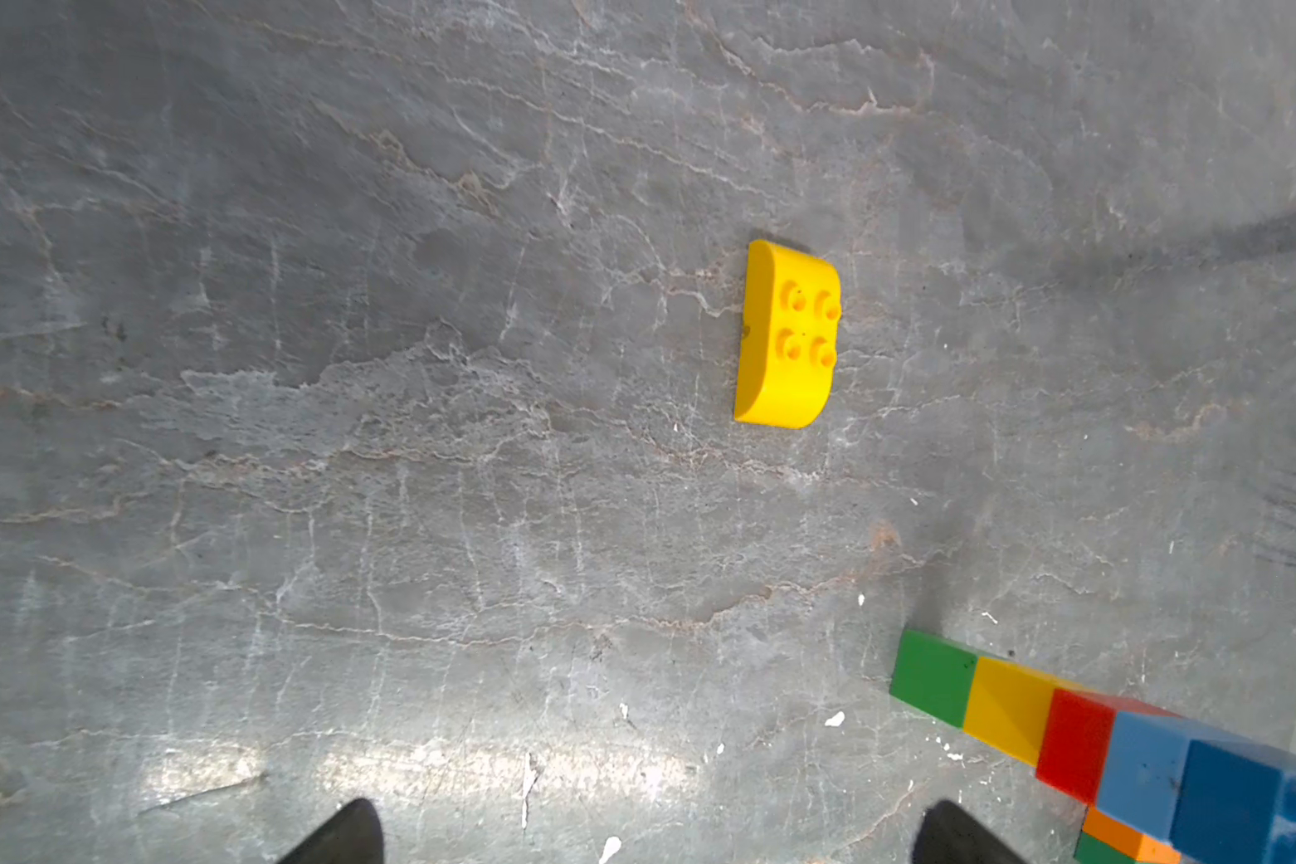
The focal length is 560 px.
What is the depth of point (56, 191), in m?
0.13
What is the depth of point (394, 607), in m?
0.17
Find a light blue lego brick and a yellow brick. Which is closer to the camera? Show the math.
Light blue lego brick: pixel (1148, 749), depth ≈ 17.4 cm
Yellow brick: pixel (1010, 696), depth ≈ 22.1 cm
Compare the depths: 17.4 < 22.1
Closer: light blue lego brick
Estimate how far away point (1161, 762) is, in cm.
17.1
